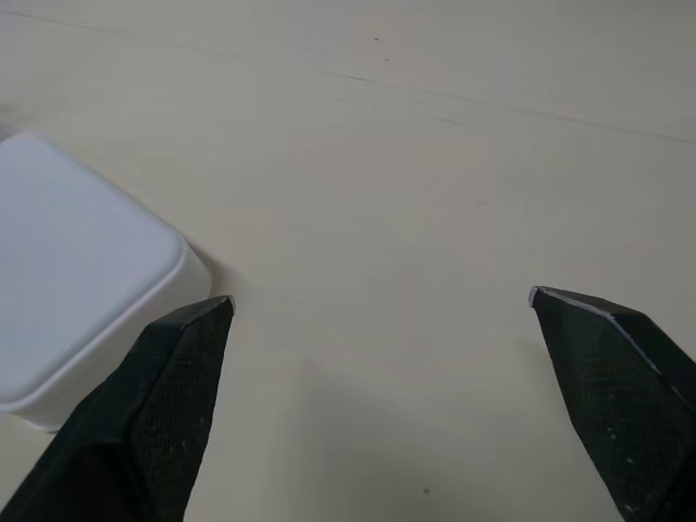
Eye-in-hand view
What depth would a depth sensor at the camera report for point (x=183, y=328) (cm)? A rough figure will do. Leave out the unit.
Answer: 7
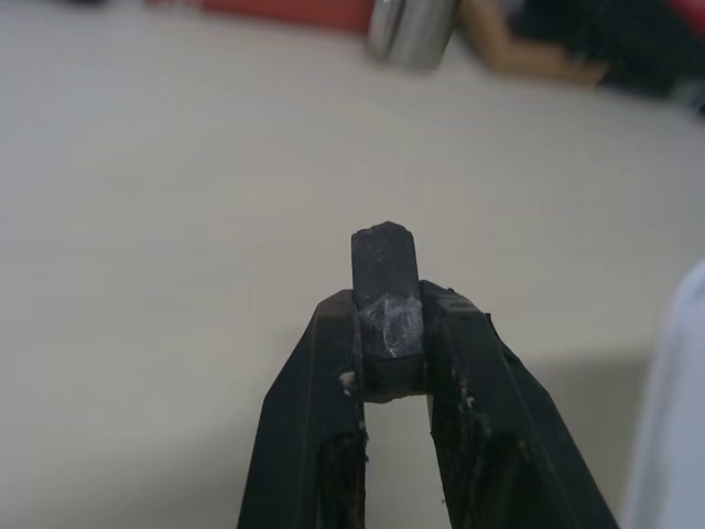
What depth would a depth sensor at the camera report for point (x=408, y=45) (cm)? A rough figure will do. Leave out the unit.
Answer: 39
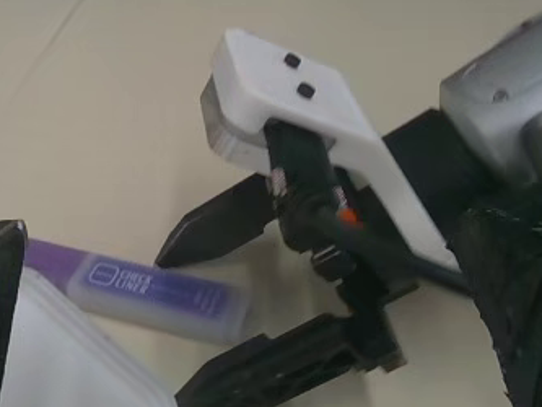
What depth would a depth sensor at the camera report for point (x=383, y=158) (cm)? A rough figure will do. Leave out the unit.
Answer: 21
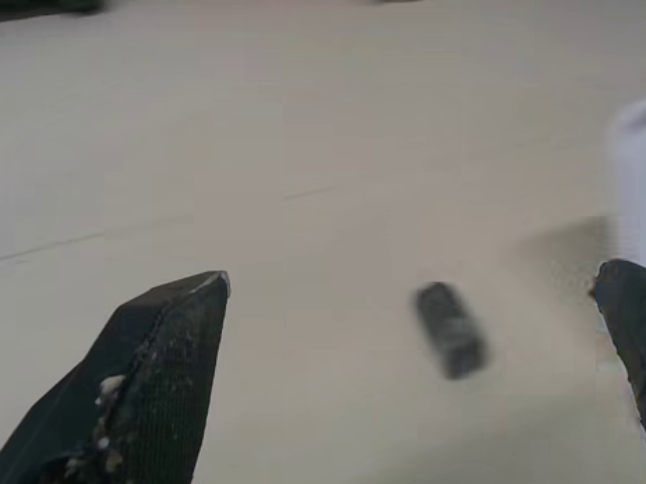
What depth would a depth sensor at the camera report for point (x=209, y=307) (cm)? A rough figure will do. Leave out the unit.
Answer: 9
